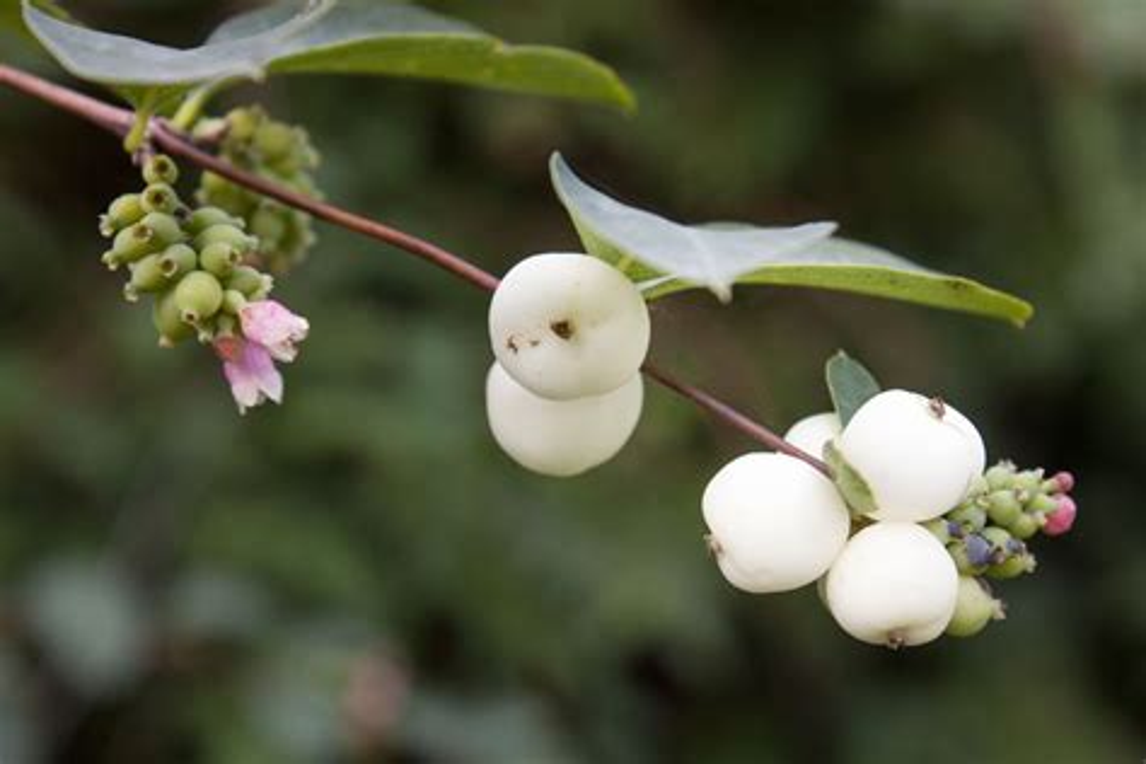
1. What's the range from the camera to the white fruit at column 569, row 325, in inches?
About 7.1 in
2. Not the length, the width: how wide is the white fruit at column 569, row 325, in inches?
About 0.5 in
3. Could you tell me the width of the cluster of green berry at column 182, row 257, in inches?
About 0.4 in
4. Before I go further, how long is the berry cluster at column 883, row 521, in inches?
About 1.1 in
5. Please give distance of the green leaf at column 760, row 257 from the pink flower at column 250, row 371. [inches]
About 1.9 in
